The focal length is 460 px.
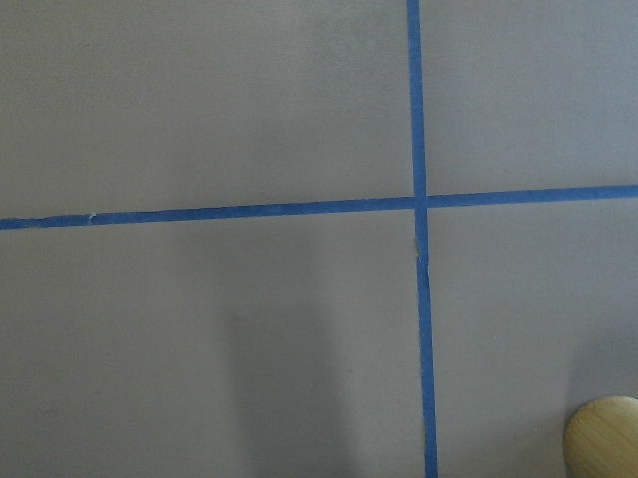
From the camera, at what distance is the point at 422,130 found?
14.99 inches

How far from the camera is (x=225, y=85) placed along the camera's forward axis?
39.5 cm

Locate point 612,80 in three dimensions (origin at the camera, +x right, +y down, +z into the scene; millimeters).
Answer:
(234, -126, 367)

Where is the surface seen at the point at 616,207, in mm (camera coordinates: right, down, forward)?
(237, -24, 367)

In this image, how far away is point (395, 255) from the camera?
383 millimetres

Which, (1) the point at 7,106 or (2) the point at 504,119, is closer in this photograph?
(2) the point at 504,119

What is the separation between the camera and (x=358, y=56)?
1.264 ft

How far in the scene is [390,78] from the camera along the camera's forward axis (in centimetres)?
38.3

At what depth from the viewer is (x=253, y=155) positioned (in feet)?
1.290

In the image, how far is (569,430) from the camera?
1.197ft

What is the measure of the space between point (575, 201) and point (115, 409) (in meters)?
0.427

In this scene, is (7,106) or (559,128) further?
(7,106)

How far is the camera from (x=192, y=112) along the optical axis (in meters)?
0.398

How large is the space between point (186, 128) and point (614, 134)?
13.86 inches

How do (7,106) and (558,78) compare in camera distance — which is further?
(7,106)

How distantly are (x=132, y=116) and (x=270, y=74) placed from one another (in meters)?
0.127

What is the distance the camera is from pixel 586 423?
1.152ft

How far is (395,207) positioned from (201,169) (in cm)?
16.8

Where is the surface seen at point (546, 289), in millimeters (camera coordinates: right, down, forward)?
(183, 42, 372)

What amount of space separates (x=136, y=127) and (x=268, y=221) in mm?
143

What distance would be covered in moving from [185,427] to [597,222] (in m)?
0.383
